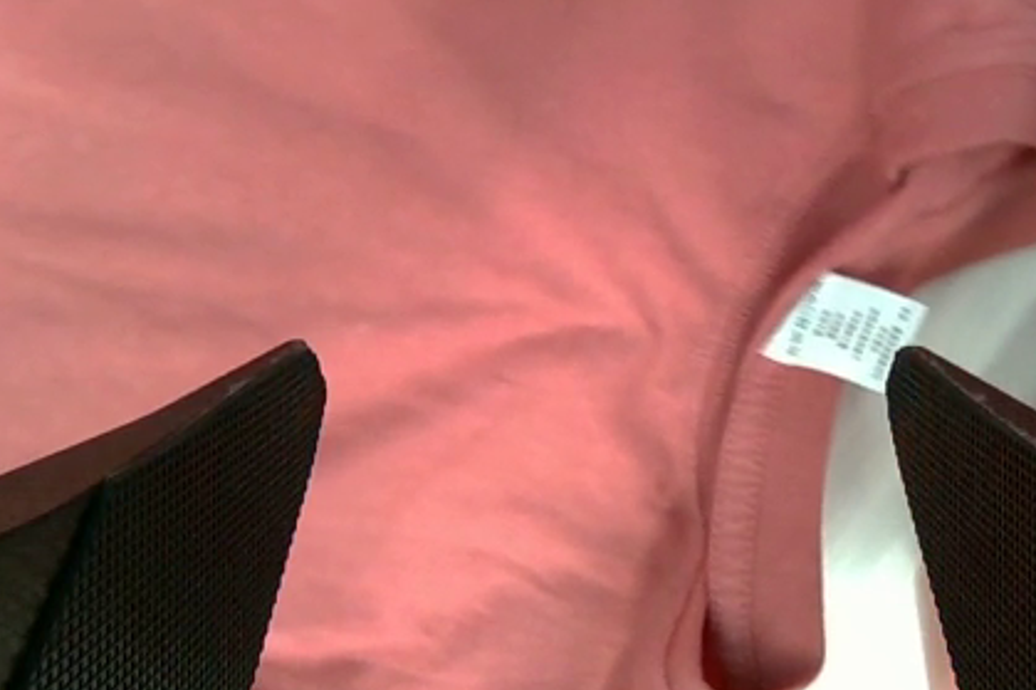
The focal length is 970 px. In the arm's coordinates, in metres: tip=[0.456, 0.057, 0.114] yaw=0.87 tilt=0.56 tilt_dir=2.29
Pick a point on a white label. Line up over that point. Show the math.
White label: pixel (846, 332)
Going straight down, the gripper lands at: (567, 193)
Offset right in the image ≈ 0.070 m
Offset up in the image ≈ -0.035 m
Image right, in the arm's axes = (cos(yaw), sin(yaw)) = (cos(0.87), sin(0.87)) = (0.645, 0.764)
Image up, in the arm's axes = (-sin(yaw), cos(yaw)) = (-0.764, 0.645)
Move = offset right × image right + offset up × image up = 0.070 × (0.645, 0.764) + (-0.035) × (-0.764, 0.645) = (0.072, 0.031) m
Target = tip + move = (0.456, 0.057) + (0.072, 0.031) = (0.528, 0.088) m
Distance to move = √(0.072² + 0.031²) = 0.078 m
Lined up before moving (within 0.02 m)? 0.078 ≥ 0.02, so no
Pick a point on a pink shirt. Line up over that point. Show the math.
Pink shirt: pixel (468, 23)
Going straight down, the gripper lands at: (567, 193)
Offset right in the image ≈ -0.023 m
Offset up in the image ≈ 0.041 m
Image right, in the arm's axes = (cos(yaw), sin(yaw)) = (cos(0.87), sin(0.87)) = (0.645, 0.764)
Image up, in the arm's axes = (-sin(yaw), cos(yaw)) = (-0.764, 0.645)
Move = offset right × image right + offset up × image up = -0.023 × (0.645, 0.764) + 0.041 × (-0.764, 0.645) = (-0.046, 0.009) m
Target = tip + move = (0.456, 0.057) + (-0.046, 0.009) = (0.410, 0.066) m
Distance to move = √((-0.046)² + 0.009²) = 0.047 m
Lined up before moving (within 0.02 m)? 0.047 ≥ 0.02, so no
